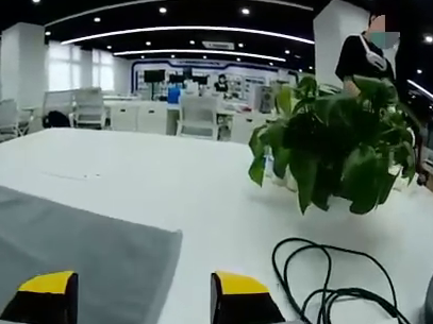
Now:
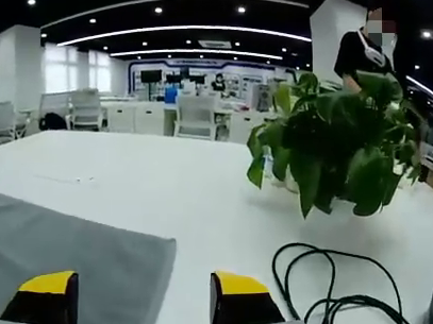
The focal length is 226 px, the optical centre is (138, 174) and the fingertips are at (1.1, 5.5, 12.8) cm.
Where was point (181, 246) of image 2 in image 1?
[185, 239]
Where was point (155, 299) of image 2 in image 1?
[161, 288]
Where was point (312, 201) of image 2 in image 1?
[309, 198]
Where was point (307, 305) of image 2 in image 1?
[305, 294]
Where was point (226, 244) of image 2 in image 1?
[227, 239]
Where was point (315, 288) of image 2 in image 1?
[312, 279]
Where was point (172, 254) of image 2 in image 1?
[177, 246]
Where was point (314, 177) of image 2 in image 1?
[311, 173]
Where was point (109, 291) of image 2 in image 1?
[116, 282]
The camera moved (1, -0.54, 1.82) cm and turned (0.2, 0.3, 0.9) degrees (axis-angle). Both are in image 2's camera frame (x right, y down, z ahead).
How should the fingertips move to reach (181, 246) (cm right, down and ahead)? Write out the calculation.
Same point in image 1: (185, 239)
Lens distortion: small
With the camera's turn undone = (185, 239) rotated by (-0.2, -0.3, -0.9) degrees = (185, 239)
Parallax in y = 239 - 246 = -7 px, too small to triangulate
Depth by eye ≈ 32.1 cm
Right of the camera ≈ 6.4 cm
Down from the camera ≈ 10.8 cm
Offset = (right, down, depth) - fingertips = (6.4, 10.8, 32.1) - (1.1, 5.5, 12.8) = (5.3, 5.3, 19.3) cm
Would the fingertips close on that exact spot? no
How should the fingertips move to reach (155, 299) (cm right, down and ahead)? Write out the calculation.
Same point in image 1: (161, 288)
Lens distortion: too large to triangulate
Depth by eye ≈ 23.3 cm
Right of the camera ≈ 2.0 cm
Down from the camera ≈ 14.5 cm
Offset = (right, down, depth) - fingertips = (2.0, 14.5, 23.3) - (1.1, 5.5, 12.8) = (0.9, 9.0, 10.5) cm
Would the fingertips close on that exact spot? no
